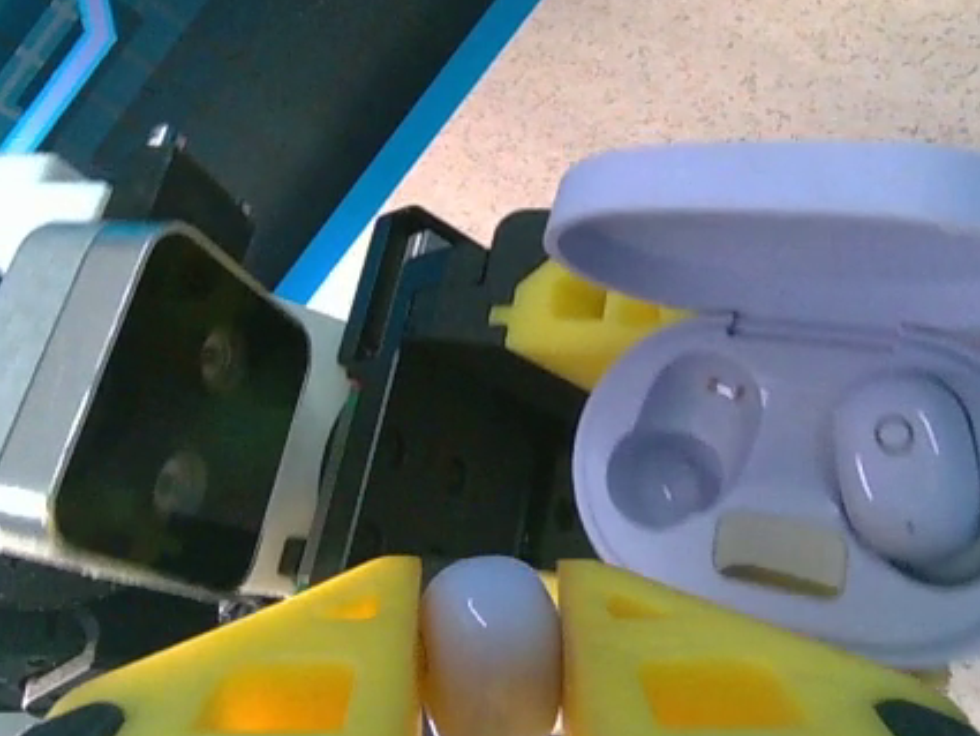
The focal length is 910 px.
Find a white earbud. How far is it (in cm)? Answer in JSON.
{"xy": [909, 481], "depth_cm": 10.1}
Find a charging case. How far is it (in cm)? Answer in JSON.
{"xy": [833, 264], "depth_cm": 9.9}
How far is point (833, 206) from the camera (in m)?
0.084
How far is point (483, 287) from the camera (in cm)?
15.5
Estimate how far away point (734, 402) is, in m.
0.121
